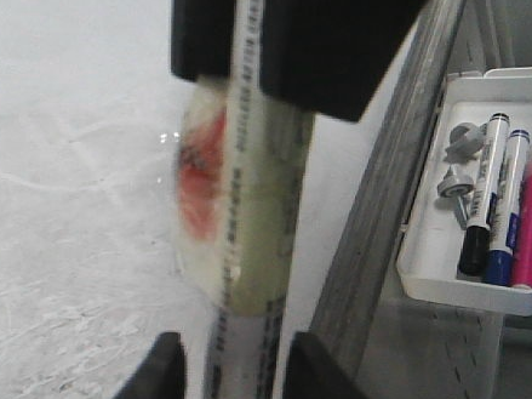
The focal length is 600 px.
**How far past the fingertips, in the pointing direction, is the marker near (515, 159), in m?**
I'd say 0.328 meters.

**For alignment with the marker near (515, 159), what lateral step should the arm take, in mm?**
212 millimeters right, approximately.

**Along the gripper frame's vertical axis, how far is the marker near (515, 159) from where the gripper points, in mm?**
Go 52 millimeters down.

